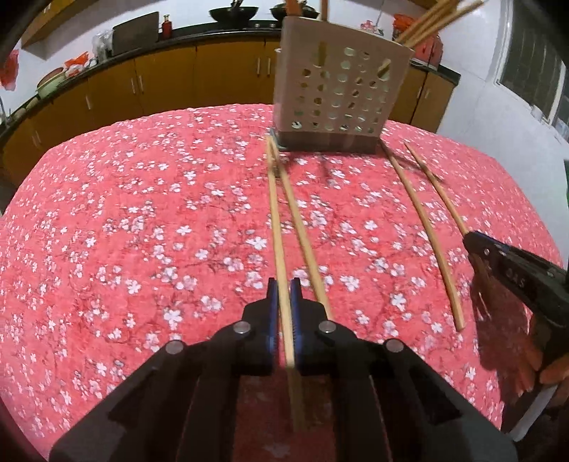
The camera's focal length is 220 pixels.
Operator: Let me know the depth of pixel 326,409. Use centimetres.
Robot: Around 8.7 cm.
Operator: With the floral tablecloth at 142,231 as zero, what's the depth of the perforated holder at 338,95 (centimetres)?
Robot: The gap is 3.5 cm.
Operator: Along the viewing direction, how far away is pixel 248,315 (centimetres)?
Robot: About 9.0 cm from the camera.
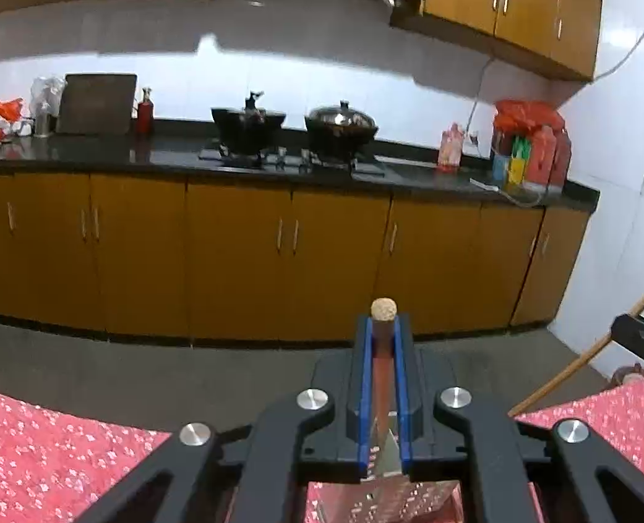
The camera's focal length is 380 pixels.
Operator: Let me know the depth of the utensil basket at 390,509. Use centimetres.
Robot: Around 30.7 cm.
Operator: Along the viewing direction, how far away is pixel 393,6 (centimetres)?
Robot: About 157.3 cm from the camera.
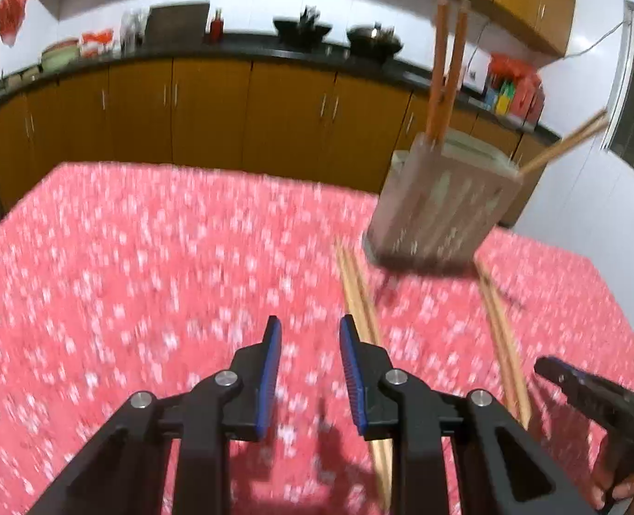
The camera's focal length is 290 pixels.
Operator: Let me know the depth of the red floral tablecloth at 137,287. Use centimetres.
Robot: Around 21.1 cm.
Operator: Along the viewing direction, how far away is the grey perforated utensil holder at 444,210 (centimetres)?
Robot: About 24.6 cm from the camera.
